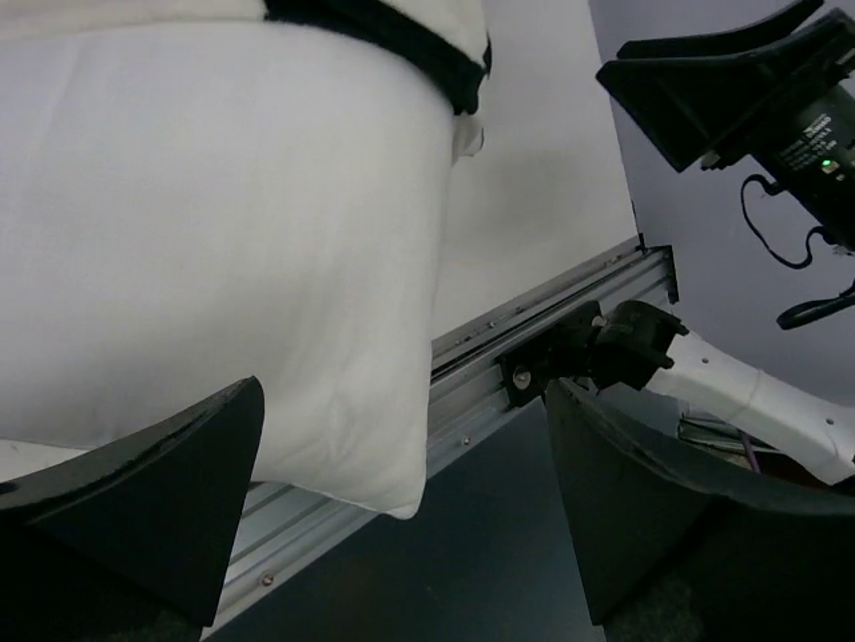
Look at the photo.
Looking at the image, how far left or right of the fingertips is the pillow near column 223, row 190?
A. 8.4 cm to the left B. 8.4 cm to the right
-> A. 8.4 cm to the left
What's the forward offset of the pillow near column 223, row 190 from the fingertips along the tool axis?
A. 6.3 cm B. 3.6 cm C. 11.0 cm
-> C. 11.0 cm
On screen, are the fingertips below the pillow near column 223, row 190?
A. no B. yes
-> B. yes
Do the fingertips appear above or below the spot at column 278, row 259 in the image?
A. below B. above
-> A. below
